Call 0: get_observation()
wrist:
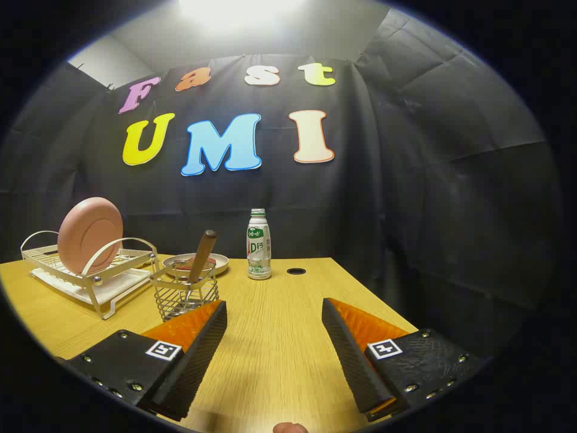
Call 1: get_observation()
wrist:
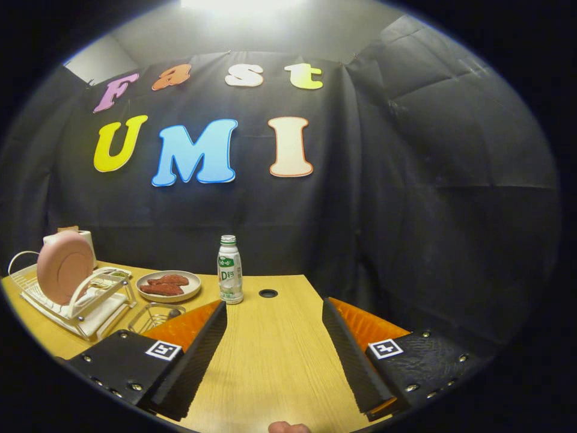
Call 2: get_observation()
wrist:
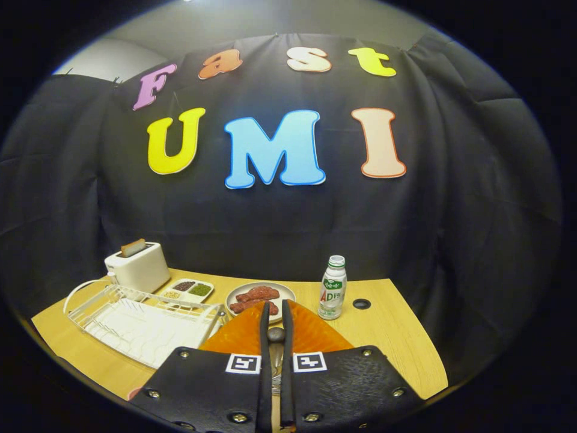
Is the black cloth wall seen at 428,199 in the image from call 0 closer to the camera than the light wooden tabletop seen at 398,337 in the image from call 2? No.
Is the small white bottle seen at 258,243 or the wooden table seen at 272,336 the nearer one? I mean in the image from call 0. The wooden table.
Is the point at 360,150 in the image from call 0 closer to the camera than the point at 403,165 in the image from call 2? No.
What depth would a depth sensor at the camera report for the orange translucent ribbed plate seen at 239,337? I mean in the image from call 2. 8 centimeters.
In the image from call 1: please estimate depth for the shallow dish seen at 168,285 47 centimeters.
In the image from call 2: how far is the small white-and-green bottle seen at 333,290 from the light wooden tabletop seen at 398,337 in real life 23 centimeters.
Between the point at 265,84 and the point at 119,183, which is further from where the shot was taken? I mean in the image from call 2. The point at 119,183.
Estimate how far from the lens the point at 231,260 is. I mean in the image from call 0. 68 centimeters.
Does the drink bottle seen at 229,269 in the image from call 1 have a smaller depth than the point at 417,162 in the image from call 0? Yes.
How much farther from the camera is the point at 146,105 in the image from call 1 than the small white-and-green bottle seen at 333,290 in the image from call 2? 19 centimeters.
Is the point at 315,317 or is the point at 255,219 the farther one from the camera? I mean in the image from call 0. The point at 255,219.
